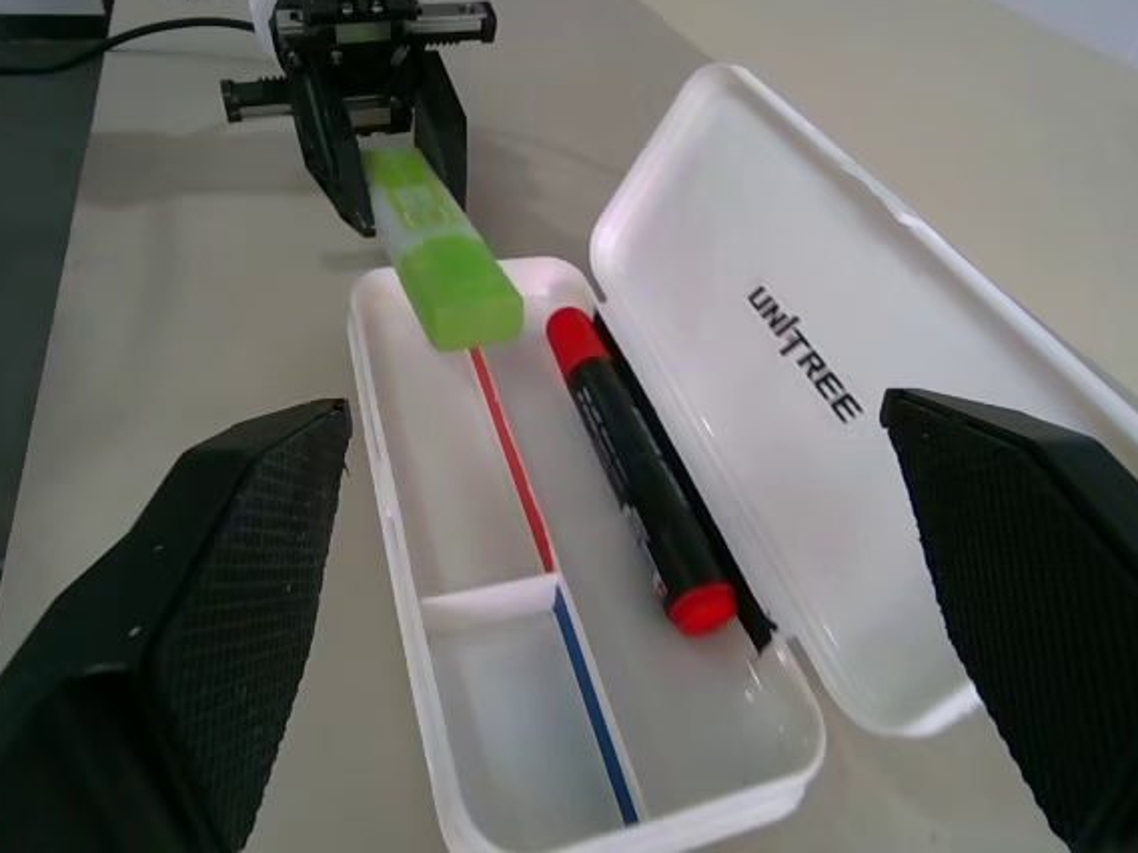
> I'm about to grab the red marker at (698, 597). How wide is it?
About 0.6 inches.
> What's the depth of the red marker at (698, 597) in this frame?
About 7.8 inches.
